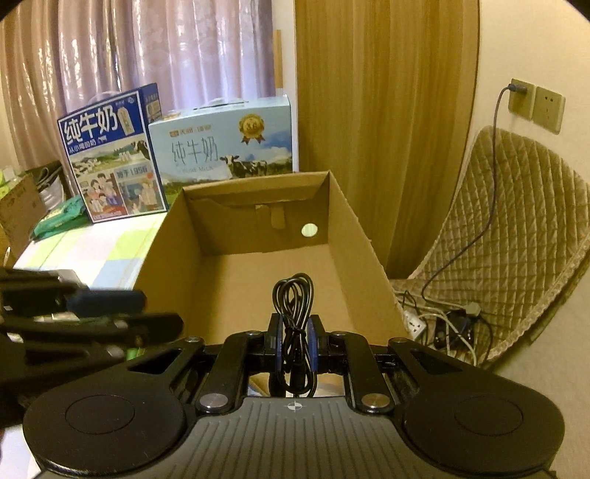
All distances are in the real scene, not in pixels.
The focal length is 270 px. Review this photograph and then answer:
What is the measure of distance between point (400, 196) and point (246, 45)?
1.024 metres

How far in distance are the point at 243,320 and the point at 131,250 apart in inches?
11.45

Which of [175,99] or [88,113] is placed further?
[175,99]

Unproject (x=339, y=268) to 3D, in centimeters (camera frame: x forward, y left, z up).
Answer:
(37.9, -6.4, -1.8)

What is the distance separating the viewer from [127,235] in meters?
0.501

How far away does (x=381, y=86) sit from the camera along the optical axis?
21.44 inches

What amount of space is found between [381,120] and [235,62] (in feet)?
3.015

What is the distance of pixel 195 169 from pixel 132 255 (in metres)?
0.205

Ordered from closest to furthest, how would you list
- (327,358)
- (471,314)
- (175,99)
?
(327,358) < (471,314) < (175,99)

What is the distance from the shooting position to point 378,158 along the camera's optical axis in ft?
2.199

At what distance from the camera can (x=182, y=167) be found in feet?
1.622

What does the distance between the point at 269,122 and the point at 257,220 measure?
196mm

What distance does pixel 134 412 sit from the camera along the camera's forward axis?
47mm

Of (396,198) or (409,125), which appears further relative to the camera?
(396,198)

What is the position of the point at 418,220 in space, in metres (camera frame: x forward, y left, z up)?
(0.819, -0.400, 0.114)

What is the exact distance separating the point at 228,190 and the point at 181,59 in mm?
1223

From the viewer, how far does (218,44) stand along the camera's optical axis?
1.020 m

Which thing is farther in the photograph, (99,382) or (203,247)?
(203,247)

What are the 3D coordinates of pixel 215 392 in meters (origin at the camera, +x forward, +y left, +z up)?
(0.060, 0.019, -0.034)

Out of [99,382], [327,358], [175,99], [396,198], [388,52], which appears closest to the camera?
[99,382]

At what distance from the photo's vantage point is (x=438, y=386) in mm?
58

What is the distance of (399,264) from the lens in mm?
933

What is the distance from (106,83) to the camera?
3.246ft
